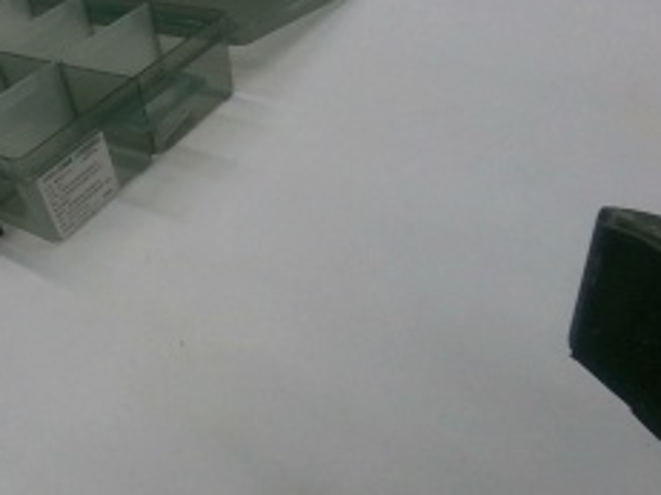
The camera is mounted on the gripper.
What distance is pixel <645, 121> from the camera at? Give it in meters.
About 0.265 m
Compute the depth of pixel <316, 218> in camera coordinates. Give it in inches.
About 9.2 in
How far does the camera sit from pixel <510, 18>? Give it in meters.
About 0.343 m
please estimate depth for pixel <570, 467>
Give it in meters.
About 0.157 m
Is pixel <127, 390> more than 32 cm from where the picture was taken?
No
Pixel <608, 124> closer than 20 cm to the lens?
No
